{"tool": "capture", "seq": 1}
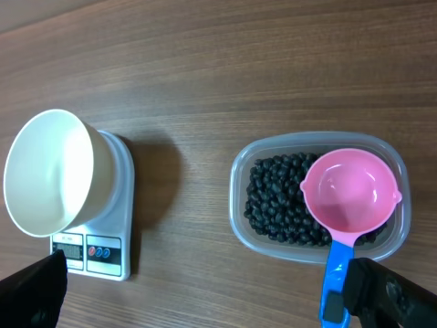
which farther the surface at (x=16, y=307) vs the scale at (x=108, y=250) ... scale at (x=108, y=250)
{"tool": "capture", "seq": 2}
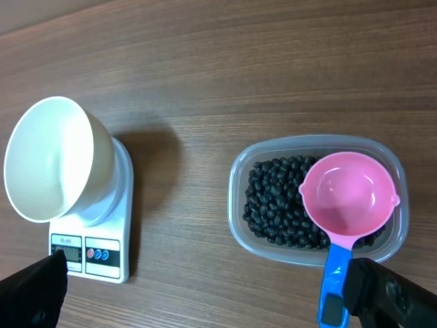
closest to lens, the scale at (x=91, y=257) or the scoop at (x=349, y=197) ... scoop
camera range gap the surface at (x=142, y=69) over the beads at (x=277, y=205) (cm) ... 17.0
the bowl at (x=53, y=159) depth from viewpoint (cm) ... 44.2
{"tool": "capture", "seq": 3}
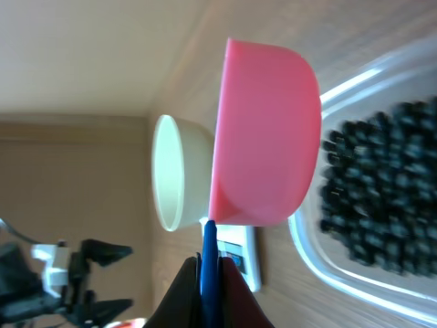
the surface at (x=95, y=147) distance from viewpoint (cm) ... 110.6
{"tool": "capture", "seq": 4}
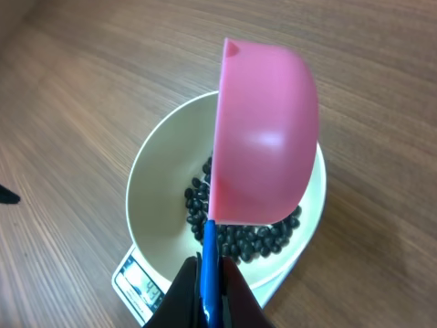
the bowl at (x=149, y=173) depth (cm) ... 28.2
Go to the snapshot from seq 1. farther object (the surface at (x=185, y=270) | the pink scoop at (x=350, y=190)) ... surface at (x=185, y=270)
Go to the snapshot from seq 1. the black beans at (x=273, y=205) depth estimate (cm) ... 30.5
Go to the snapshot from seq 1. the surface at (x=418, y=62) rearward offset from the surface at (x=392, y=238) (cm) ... 7.3
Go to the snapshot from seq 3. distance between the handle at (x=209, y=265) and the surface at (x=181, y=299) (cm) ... 1.4
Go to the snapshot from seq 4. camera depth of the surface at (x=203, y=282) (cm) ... 7.3
